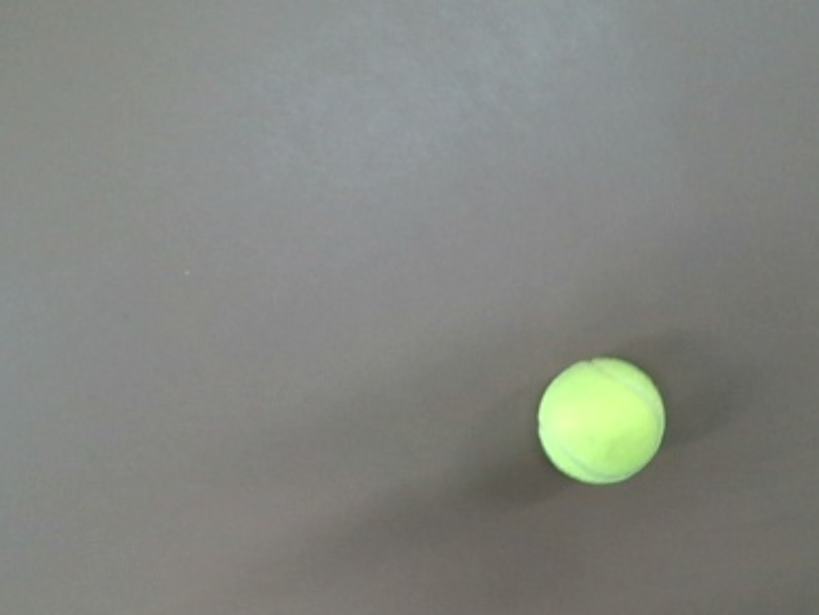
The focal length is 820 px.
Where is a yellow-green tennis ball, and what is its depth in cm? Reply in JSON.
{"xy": [603, 413], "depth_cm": 41.0}
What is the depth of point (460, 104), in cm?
42.5
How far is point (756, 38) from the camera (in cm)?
40.4
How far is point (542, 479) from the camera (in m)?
0.475
